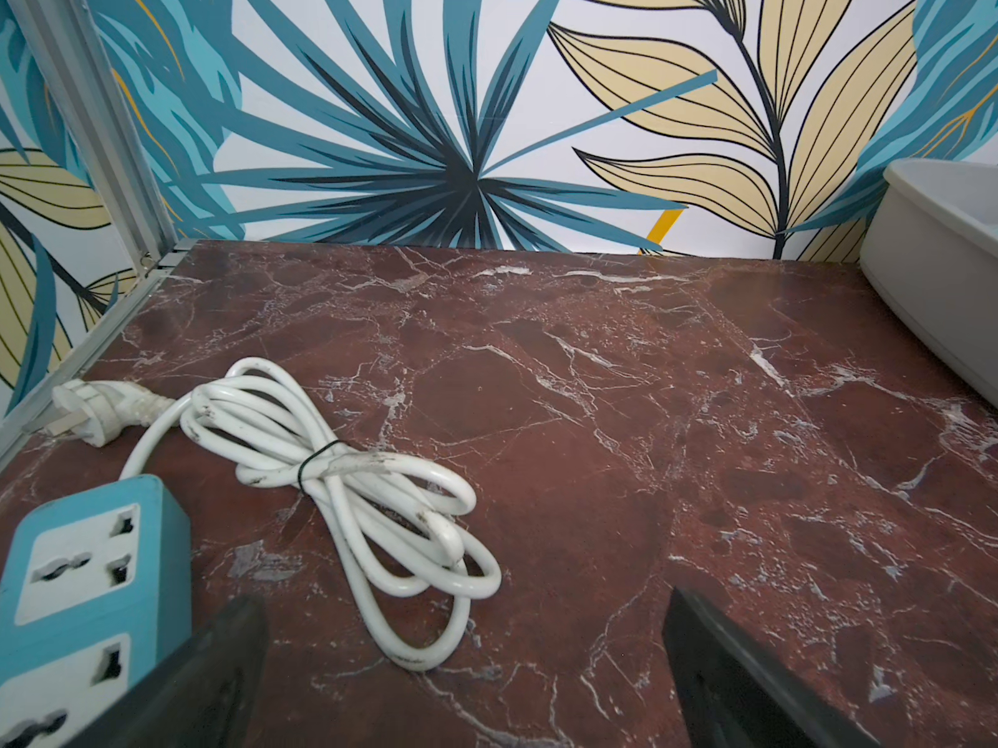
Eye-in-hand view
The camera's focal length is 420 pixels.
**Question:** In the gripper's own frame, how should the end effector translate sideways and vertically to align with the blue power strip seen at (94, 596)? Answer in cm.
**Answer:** 13.0 centimetres to the left, then 4.4 centimetres down

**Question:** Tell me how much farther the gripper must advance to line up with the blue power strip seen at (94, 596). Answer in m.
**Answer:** 0.035 metres

